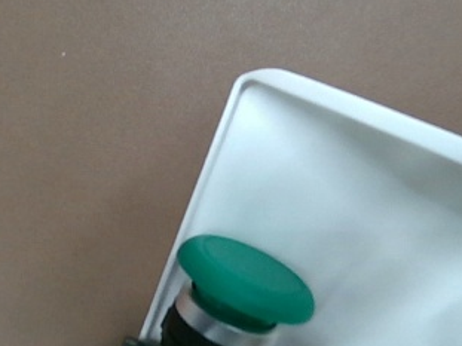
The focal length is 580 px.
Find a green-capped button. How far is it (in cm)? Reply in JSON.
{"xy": [244, 287], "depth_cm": 16.3}
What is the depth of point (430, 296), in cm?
17.7
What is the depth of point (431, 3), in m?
0.224
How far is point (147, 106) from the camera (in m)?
0.240
